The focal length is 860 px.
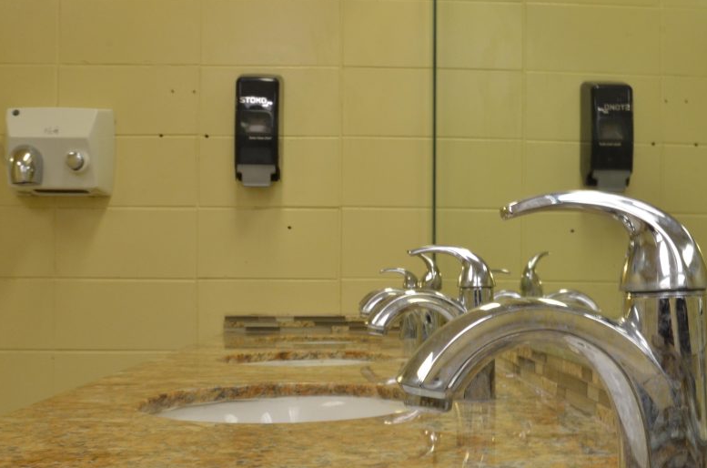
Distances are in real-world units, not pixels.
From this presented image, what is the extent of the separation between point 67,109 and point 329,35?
2.40 feet

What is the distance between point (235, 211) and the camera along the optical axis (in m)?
2.37

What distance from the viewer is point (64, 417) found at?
3.25 feet

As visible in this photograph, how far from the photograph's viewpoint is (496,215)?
1651 millimetres

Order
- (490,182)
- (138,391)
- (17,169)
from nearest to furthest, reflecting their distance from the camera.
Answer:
(138,391)
(490,182)
(17,169)

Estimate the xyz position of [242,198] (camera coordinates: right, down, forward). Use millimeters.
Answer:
(-305, -98, 2375)

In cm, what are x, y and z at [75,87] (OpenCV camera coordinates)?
(-76, -40, 239)

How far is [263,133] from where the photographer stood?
2315mm

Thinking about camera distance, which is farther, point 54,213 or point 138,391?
point 54,213

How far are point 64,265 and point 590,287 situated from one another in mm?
1682

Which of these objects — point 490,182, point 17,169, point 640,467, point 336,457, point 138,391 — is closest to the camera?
point 640,467

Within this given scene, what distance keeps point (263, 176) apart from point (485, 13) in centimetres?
82

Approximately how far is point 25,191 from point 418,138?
3.52ft

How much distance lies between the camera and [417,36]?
7.84 ft

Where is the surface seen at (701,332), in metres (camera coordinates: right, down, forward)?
(0.19, 0.05, 0.46)

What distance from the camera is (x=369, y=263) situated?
2362 mm

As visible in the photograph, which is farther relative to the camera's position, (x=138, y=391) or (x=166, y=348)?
(x=166, y=348)

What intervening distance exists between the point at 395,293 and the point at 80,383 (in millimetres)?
1414

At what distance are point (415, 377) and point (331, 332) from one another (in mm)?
1910

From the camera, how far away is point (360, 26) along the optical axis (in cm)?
240

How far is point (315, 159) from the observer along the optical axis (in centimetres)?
238

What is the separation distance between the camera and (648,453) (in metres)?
0.46

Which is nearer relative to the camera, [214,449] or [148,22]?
[214,449]
